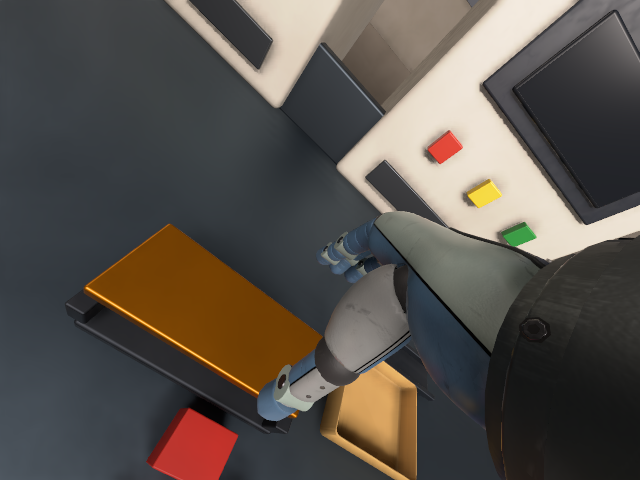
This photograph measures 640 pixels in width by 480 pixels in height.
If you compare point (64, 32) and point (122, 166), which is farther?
point (64, 32)

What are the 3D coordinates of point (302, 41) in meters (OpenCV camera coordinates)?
(-0.054, -0.608, 0.734)

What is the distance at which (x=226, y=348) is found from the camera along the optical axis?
308mm

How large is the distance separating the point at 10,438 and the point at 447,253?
0.45 m

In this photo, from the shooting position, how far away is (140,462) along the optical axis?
0.973 ft

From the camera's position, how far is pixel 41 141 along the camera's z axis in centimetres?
39.2

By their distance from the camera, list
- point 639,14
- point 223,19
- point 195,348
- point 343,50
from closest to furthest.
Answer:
point 195,348 < point 639,14 < point 223,19 < point 343,50

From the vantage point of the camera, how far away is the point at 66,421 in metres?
0.28

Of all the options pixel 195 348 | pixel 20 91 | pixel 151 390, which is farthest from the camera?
pixel 20 91

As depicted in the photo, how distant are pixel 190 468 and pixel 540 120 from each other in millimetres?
1031

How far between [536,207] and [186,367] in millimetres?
1092

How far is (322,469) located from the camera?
41.9cm

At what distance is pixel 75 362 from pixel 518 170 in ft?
3.68

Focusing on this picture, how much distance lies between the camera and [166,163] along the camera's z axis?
1.687ft

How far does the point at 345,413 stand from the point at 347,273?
452 mm

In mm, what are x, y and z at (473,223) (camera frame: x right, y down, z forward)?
(593, -64, 925)

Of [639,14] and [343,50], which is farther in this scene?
[343,50]

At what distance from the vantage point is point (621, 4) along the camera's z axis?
0.51 m

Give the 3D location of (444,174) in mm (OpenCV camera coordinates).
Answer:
(440, -231, 847)

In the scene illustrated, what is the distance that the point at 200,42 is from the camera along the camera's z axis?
2.652ft

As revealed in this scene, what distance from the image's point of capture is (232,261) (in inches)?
19.72

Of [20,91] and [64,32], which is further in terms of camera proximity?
[64,32]

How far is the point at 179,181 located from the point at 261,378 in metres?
0.43
